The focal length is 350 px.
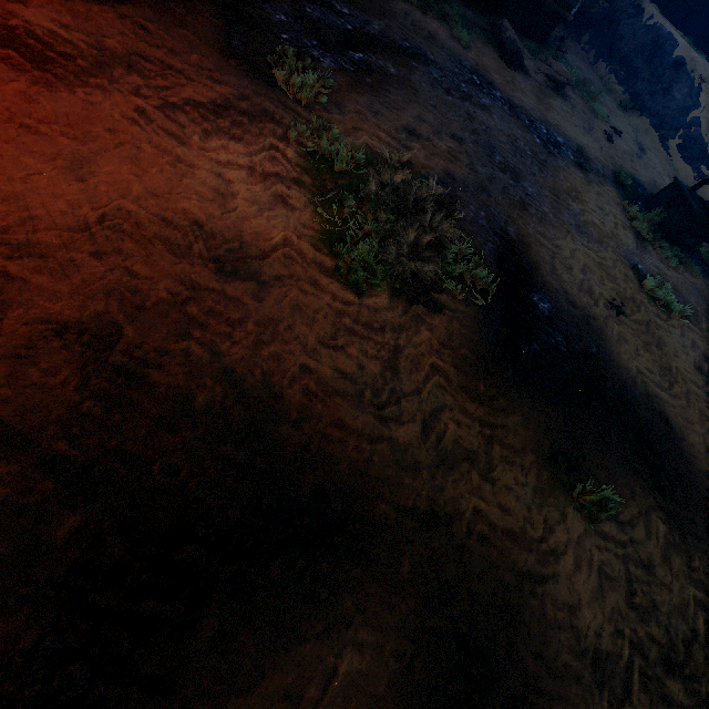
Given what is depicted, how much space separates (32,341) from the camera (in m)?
2.28

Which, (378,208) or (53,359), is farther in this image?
(378,208)

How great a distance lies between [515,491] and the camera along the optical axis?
136 inches

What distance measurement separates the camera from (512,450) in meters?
3.70

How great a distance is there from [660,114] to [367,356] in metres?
20.5

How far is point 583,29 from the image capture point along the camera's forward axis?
656 inches

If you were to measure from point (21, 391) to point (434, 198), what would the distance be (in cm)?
480

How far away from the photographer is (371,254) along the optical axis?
12.9ft

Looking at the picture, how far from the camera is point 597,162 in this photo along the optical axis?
10031 millimetres

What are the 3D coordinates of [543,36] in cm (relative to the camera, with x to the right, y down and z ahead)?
(714, -1204, 1341)

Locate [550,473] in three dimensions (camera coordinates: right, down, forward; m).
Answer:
(2.08, 1.27, 3.77)

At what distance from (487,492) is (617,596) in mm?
1737

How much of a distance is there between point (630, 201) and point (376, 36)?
25.0ft

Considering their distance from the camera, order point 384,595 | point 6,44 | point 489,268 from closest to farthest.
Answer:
point 384,595
point 6,44
point 489,268

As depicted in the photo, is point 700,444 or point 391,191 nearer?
point 391,191

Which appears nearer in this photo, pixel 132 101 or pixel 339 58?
pixel 132 101

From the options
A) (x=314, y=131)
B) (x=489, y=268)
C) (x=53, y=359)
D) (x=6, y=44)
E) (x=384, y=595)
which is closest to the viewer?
(x=53, y=359)

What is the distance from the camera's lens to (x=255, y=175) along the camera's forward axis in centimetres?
380

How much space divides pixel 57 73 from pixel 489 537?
5.70 metres

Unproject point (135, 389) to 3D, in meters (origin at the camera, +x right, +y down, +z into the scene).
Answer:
(-1.50, 0.24, 2.43)

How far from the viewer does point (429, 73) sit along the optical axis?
721cm

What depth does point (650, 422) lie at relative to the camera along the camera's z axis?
17.0 ft

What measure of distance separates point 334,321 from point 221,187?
174 centimetres
